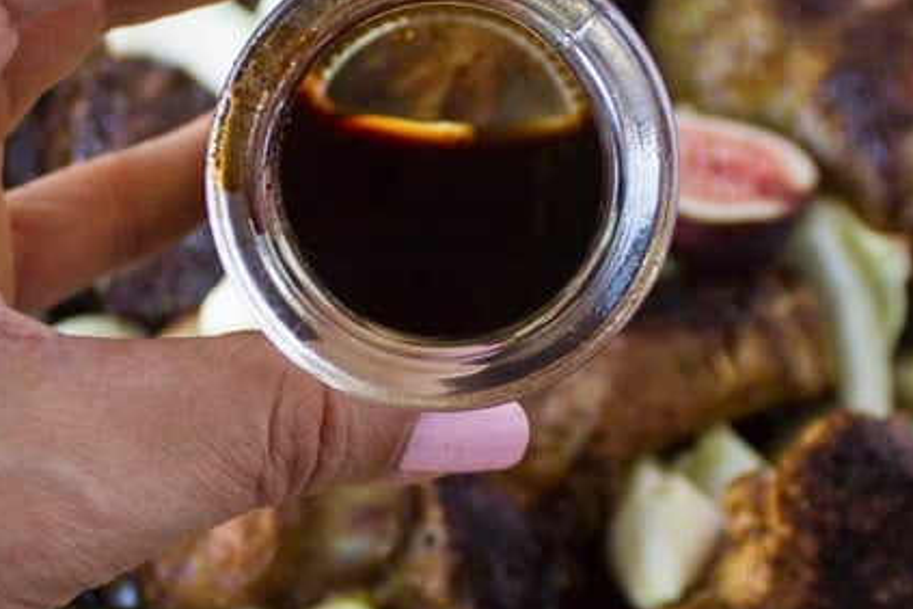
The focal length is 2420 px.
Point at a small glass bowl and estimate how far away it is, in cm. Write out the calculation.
Pixel: (547, 93)
Edges: (266, 331), (611, 3)
Span in pixels = sqrt((611 - 266)^2 + (331 - 3)^2) = 476 px
True span: about 7.2 cm
Distance = focal length * true span / span in pixels = 2420 * 7.2 / 476 = 36.6 cm
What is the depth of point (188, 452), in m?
0.33
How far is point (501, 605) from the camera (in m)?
0.43
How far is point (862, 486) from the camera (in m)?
0.43
